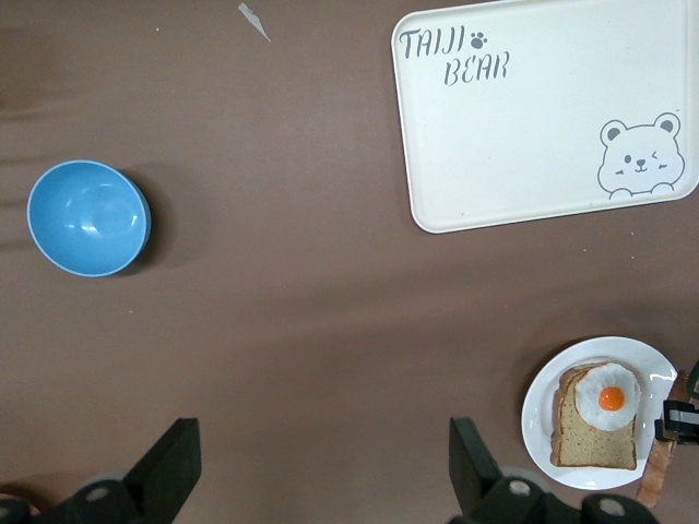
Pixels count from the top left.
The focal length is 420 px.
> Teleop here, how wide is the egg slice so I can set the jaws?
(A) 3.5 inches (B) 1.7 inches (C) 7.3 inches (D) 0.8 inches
A
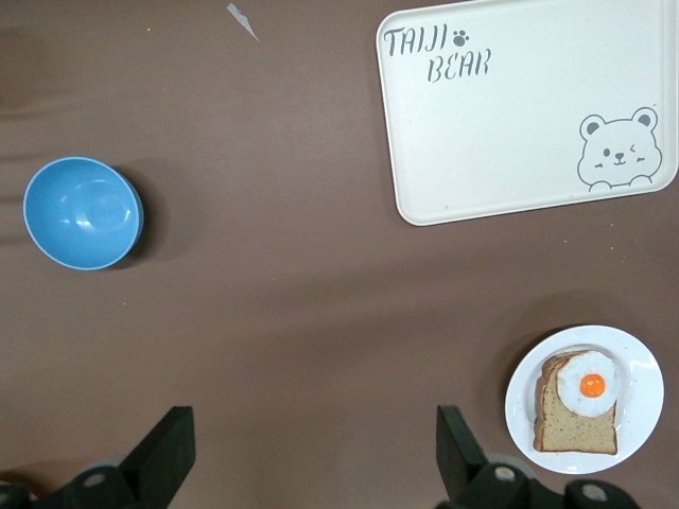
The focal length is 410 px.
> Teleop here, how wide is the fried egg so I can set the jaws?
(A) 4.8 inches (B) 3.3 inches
B
